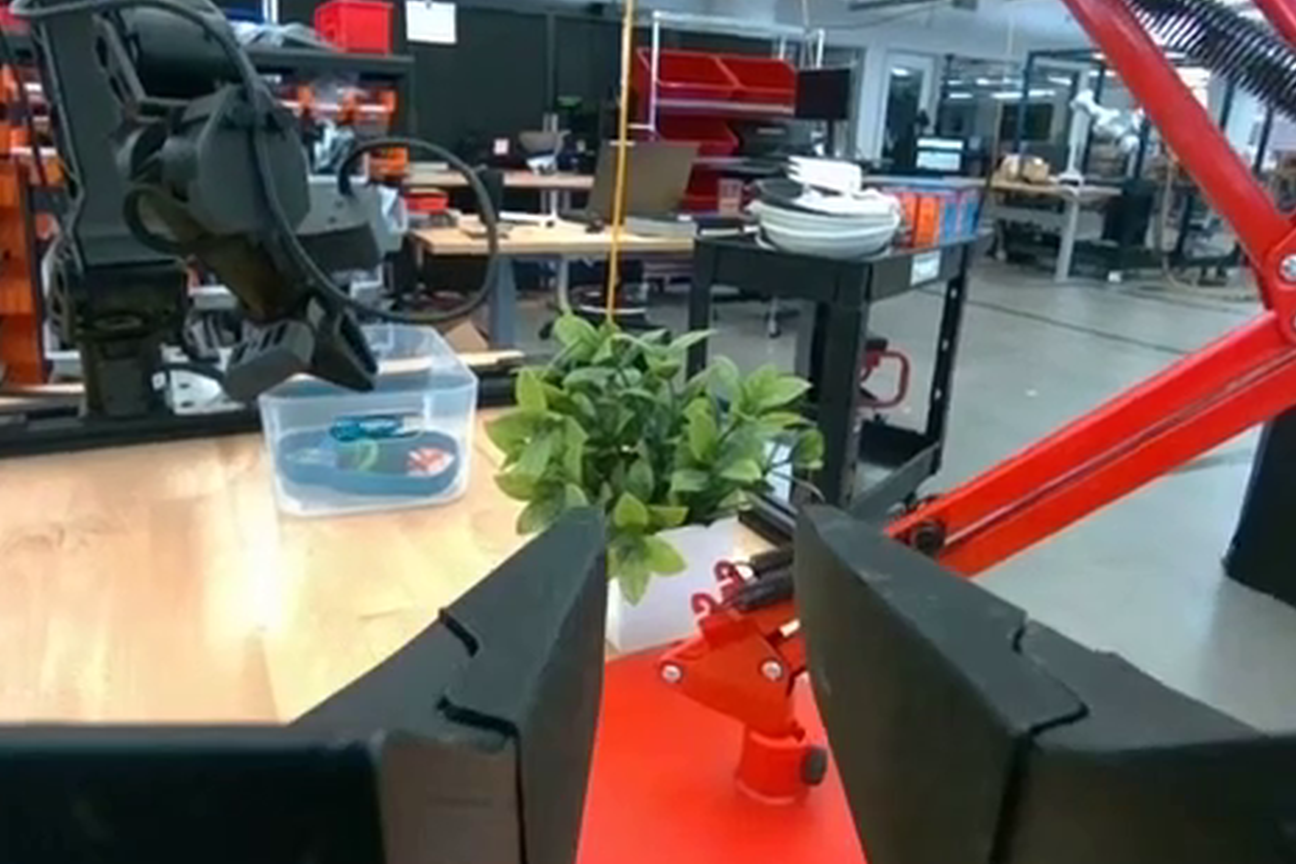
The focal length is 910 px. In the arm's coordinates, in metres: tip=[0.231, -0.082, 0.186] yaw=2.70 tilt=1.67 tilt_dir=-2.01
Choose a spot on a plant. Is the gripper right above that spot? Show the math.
Plant: pixel (634, 438)
Going straight down, the gripper lands: below the image
Offset right in the image ≈ 0.002 m
Offset up in the image ≈ 0.285 m
Image right, in the arm's axes = (cos(yaw), sin(yaw)) = (cos(2.70), sin(2.70)) = (-0.904, 0.427)
Image up, in the arm's axes = (-sin(yaw), cos(yaw)) = (-0.427, -0.904)
Move = offset right × image right + offset up × image up = 0.002 × (-0.904, 0.427) + 0.285 × (-0.427, -0.904) = (-0.124, -0.257) m
Goal = tip + move = (0.231, -0.082) + (-0.124, -0.257) = (0.107, -0.339) m
Distance to move = √((-0.124)² + (-0.257)²) = 0.285 m
Lined up (within 0.02 m)? 0.285 ≥ 0.02, so no
